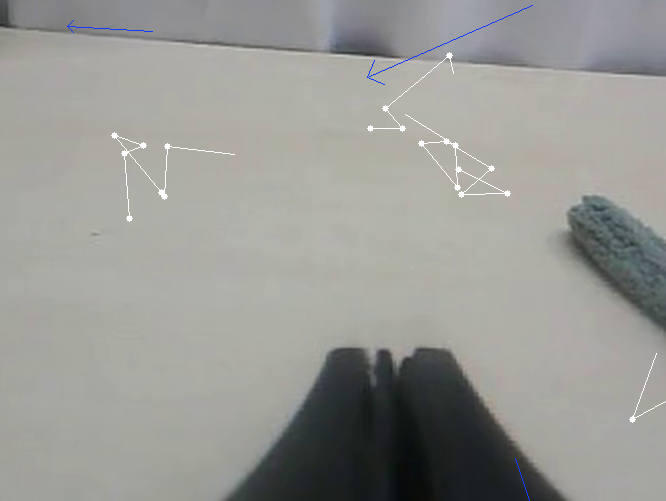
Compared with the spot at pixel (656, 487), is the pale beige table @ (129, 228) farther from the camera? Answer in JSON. {"answer": true}
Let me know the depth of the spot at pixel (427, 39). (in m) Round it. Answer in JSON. {"answer_m": 0.67}
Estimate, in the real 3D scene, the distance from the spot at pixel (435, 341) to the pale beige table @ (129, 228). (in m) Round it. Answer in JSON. {"answer_m": 0.16}
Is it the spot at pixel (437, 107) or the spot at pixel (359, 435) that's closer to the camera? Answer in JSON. {"answer": "spot at pixel (359, 435)"}
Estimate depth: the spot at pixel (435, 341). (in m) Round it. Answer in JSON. {"answer_m": 0.41}
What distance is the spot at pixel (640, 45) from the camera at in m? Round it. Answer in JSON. {"answer_m": 0.68}
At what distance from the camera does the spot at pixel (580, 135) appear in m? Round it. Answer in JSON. {"answer_m": 0.60}
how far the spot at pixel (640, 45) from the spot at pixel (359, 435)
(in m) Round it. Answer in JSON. {"answer_m": 0.64}
